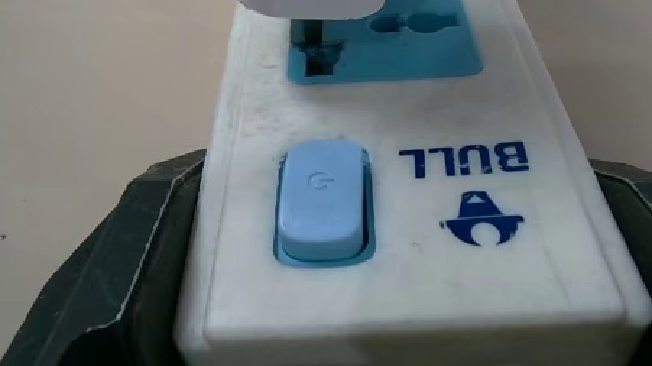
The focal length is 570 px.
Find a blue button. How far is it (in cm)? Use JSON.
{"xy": [323, 206], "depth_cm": 6.7}
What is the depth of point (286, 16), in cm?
7.6
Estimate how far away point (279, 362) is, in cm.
6.2
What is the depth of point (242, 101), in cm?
8.7
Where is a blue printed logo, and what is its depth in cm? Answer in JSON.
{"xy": [476, 209], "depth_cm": 7.0}
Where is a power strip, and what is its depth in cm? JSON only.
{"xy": [460, 307], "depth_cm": 6.2}
